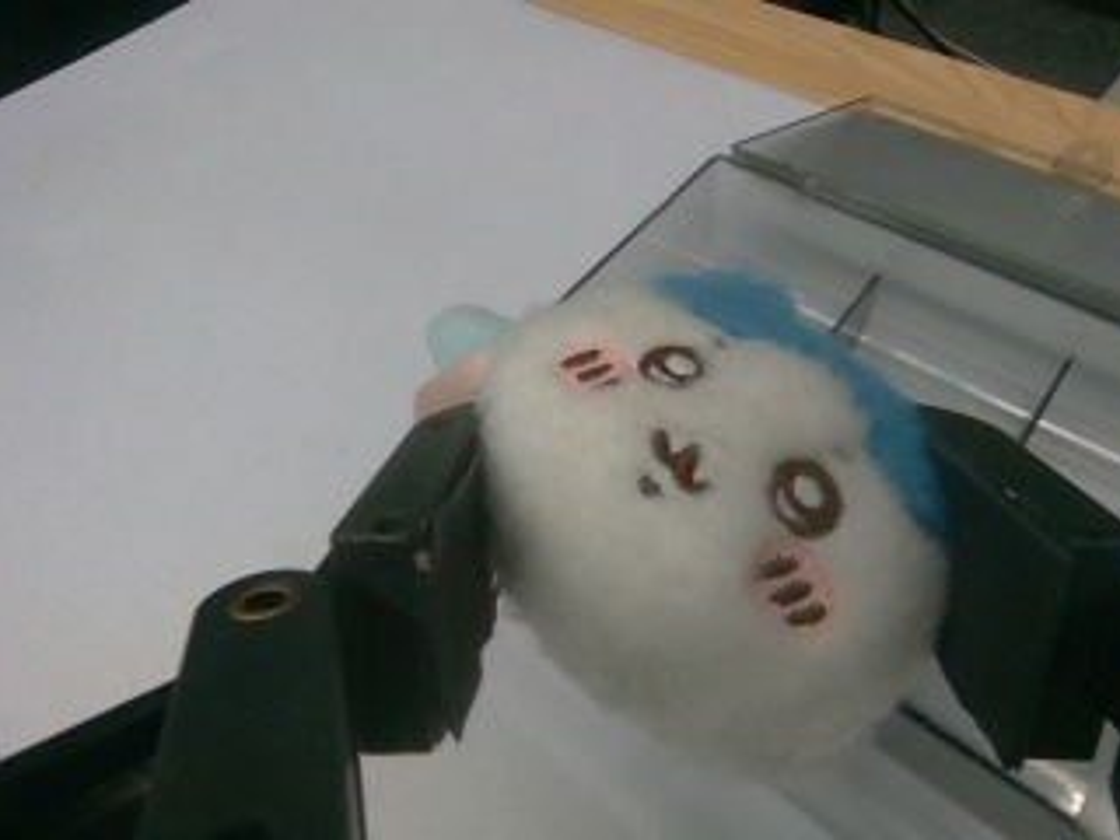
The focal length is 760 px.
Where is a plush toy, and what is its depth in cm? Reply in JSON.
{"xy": [719, 505], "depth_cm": 6.9}
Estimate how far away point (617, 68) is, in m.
0.361
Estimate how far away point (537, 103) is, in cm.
34.8
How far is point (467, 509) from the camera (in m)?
0.074
